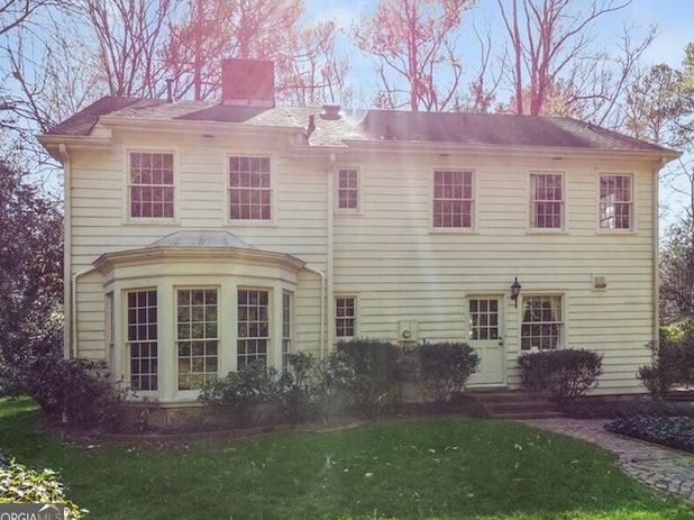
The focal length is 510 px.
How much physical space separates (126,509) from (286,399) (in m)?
3.72

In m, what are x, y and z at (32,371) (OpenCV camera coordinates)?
(-5.62, 1.98, 9.04)

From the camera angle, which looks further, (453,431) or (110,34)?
(110,34)

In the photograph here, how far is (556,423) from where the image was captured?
9.37m

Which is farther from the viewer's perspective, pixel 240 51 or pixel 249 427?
pixel 240 51

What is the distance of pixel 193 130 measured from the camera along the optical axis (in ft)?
32.4

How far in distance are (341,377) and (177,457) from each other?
10.8ft

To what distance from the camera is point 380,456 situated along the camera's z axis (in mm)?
6618

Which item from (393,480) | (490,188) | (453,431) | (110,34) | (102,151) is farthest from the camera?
(110,34)

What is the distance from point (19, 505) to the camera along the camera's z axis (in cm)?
282

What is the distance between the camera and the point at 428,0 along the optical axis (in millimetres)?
20260

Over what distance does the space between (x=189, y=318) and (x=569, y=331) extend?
8249 mm

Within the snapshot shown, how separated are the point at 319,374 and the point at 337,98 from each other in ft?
48.1

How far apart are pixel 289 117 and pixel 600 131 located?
802 cm

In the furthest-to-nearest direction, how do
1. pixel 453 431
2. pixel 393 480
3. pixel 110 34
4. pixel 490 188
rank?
pixel 110 34 → pixel 490 188 → pixel 453 431 → pixel 393 480

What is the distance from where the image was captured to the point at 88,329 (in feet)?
31.7

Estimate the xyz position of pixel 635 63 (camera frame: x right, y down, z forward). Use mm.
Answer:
(11848, -8085, 21085)

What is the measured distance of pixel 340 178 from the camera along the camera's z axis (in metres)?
11.0

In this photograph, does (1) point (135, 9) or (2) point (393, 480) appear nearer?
(2) point (393, 480)

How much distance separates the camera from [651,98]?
20.1 metres

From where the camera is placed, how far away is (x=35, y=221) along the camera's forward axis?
1218cm

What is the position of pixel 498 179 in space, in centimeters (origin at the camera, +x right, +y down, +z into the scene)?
(341, -183, 1154)

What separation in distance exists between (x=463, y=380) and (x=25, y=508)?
8.63 m
